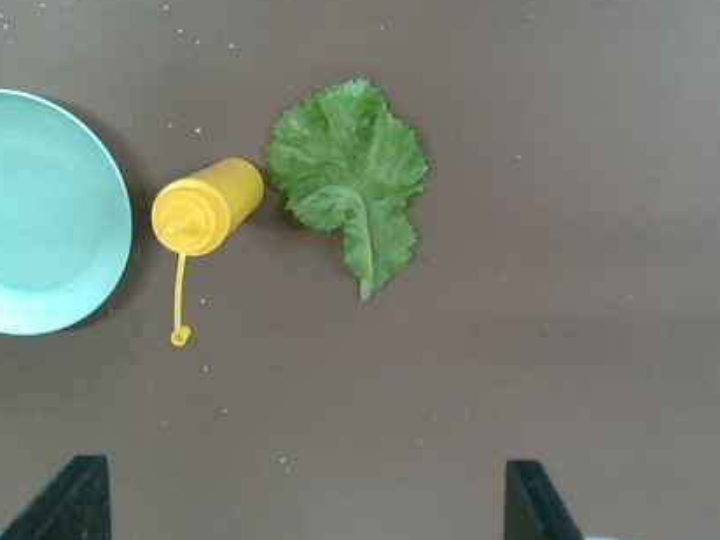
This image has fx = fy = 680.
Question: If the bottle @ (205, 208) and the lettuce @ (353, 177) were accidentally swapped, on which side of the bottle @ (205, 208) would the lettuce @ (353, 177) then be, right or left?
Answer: left

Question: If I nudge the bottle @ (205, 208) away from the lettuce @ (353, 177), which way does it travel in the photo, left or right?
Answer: left

